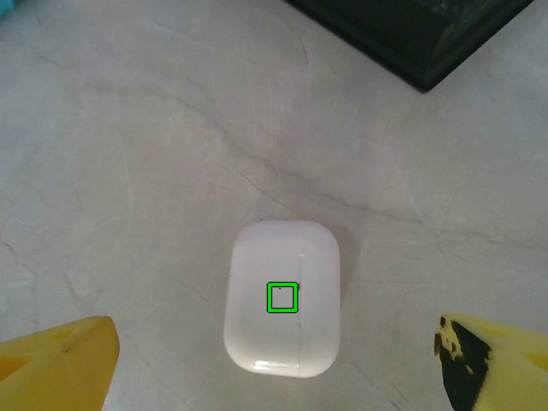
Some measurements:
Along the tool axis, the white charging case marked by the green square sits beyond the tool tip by 3.0 centimetres.
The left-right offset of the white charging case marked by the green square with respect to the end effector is 0.3 centimetres to the right.
